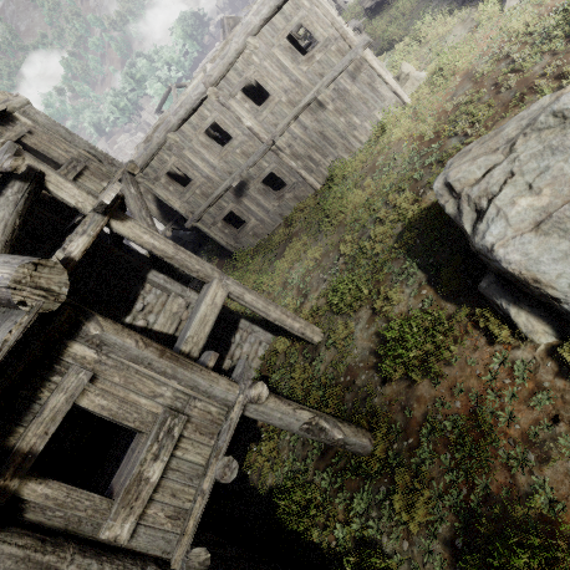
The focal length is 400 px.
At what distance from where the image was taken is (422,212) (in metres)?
9.77

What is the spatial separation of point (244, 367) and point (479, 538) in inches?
156

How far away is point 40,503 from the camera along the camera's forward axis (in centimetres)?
464

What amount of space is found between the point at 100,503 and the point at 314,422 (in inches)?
122

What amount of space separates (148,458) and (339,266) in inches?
292

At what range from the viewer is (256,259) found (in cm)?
1632

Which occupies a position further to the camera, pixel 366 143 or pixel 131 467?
pixel 366 143

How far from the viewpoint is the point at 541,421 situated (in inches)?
216

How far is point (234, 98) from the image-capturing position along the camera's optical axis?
13.5 meters

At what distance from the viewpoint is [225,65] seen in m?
12.7

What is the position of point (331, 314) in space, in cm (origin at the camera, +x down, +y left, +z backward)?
(72, -129, -1062)

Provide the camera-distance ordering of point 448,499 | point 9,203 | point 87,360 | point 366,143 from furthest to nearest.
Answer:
point 366,143 > point 9,203 > point 448,499 > point 87,360

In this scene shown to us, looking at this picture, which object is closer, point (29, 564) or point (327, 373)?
point (29, 564)

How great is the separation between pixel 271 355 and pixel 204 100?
8.97m

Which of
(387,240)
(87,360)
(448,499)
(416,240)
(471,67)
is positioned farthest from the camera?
(471,67)

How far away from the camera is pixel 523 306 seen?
19.8ft

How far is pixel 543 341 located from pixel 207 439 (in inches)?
205

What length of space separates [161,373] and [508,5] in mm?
14942

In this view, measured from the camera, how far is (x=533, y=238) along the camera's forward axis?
5317mm

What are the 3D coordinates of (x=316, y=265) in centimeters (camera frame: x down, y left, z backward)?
(-65, -104, -1237)

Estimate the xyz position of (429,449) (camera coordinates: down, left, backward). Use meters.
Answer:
(2.67, -2.42, -6.68)

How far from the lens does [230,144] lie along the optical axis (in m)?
14.5

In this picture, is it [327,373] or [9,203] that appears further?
[327,373]
